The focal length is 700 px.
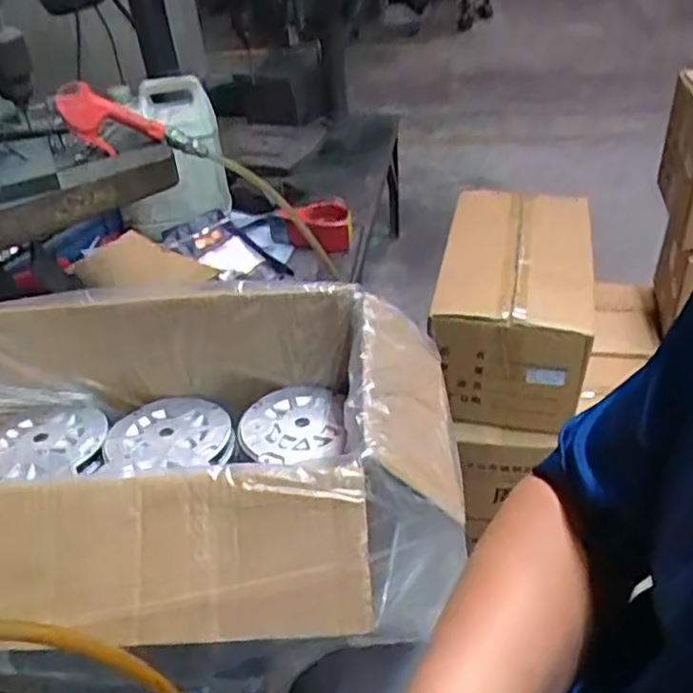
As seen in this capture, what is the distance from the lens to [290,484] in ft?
1.758

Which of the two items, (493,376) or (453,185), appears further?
(453,185)

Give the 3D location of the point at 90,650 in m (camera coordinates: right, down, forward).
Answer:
(-0.152, 0.181, 0.414)

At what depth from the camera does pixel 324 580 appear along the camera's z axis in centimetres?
52.9

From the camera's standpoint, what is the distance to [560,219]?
48.05 inches

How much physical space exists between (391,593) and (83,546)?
244 millimetres

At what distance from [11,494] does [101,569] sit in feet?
0.300

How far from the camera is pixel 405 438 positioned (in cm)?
60.6

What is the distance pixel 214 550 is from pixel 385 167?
5.367 feet

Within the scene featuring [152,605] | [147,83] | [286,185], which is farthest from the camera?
[286,185]

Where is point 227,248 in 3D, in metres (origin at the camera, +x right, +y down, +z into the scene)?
(-0.189, -0.156, 1.113)

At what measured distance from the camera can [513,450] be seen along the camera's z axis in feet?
3.756

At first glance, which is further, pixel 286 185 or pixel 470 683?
pixel 286 185

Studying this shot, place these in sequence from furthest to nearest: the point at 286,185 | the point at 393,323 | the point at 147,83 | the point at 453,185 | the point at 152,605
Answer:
the point at 453,185 → the point at 286,185 → the point at 147,83 → the point at 393,323 → the point at 152,605

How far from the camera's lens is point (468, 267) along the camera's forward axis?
44.94 inches

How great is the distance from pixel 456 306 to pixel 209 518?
638mm

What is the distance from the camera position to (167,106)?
1.086 m

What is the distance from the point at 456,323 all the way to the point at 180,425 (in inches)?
18.49

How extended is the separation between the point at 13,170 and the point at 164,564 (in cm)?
47.9

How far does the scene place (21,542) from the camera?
1.786 ft

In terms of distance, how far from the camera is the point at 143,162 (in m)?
0.784

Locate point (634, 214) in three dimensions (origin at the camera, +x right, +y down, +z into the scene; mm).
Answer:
(815, -373, 1971)

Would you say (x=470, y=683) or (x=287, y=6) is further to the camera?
(x=287, y=6)
